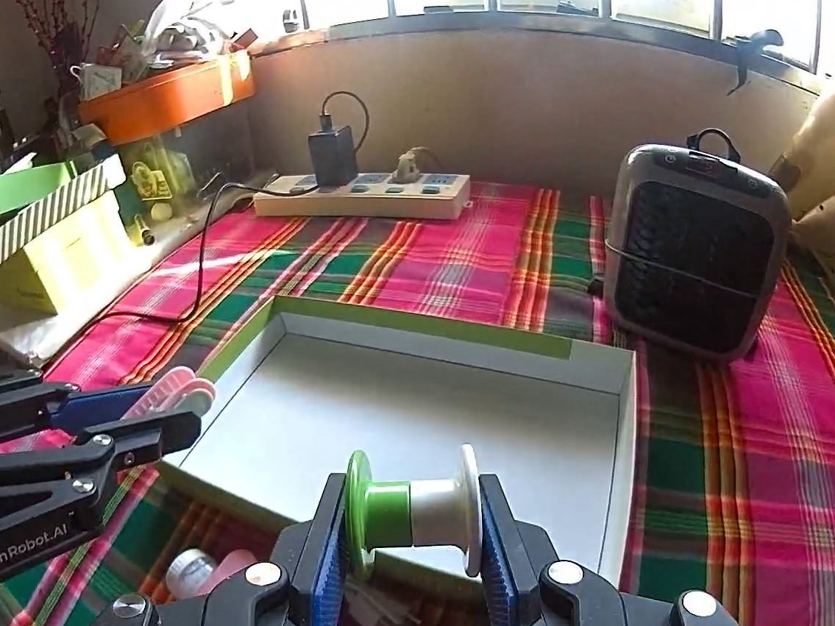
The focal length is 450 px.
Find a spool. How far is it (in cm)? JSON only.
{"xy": [384, 512], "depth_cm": 10.1}
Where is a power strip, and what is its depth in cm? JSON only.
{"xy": [438, 193], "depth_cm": 43.4}
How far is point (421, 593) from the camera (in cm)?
18.4
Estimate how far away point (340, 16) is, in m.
0.483
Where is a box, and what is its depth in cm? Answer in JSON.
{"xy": [315, 379], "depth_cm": 28.7}
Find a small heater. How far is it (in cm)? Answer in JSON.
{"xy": [699, 226], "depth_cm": 21.4}
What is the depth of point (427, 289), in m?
0.352
